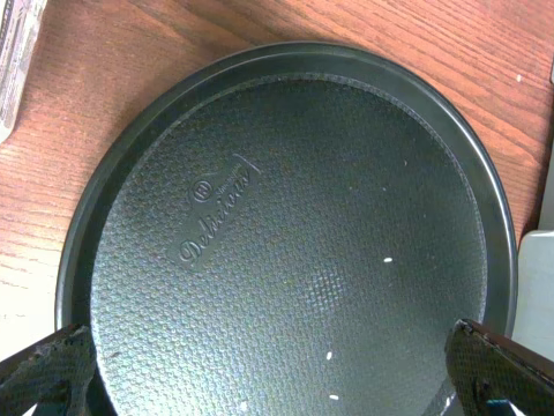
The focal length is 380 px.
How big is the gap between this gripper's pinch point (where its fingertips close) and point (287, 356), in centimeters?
19.5

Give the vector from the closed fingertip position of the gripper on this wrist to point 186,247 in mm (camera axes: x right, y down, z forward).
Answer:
(-58, -7, 155)

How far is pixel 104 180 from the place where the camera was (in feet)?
0.731

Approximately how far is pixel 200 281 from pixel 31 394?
0.601 feet

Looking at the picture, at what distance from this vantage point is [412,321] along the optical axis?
31.4 cm

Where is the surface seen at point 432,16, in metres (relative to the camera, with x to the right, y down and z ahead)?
(0.136, -0.167, 0.327)

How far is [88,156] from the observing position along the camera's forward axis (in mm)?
232

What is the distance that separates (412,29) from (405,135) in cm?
9.3

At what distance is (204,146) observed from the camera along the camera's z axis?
25.5cm

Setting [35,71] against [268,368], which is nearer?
[35,71]

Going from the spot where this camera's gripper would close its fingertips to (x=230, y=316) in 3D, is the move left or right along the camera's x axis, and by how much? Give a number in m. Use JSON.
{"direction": "left", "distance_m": 0.030}

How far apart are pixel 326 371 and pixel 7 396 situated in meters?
0.253

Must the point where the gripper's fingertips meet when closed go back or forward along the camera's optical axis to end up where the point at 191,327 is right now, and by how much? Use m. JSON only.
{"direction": "forward", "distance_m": 0.155}

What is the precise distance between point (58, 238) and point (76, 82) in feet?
0.319

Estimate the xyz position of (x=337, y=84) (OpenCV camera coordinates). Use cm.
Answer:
(4.7, -9.5, 29.1)

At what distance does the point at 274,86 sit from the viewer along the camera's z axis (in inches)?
10.73

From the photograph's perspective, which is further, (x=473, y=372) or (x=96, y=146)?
(x=96, y=146)

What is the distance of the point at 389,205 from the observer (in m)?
0.306

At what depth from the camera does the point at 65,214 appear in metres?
0.228

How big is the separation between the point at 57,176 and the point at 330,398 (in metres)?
0.248

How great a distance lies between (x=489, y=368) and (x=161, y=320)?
0.208m

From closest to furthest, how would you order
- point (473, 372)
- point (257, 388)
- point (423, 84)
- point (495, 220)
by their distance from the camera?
point (473, 372), point (257, 388), point (423, 84), point (495, 220)

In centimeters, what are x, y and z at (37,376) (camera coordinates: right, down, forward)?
(-4.7, 3.3, 7.2)

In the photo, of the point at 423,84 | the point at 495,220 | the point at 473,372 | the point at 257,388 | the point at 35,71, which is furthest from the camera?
the point at 495,220

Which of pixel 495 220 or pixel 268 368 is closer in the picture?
pixel 268 368

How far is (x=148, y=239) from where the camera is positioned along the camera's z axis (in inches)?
9.52

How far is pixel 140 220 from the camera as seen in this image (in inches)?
9.45
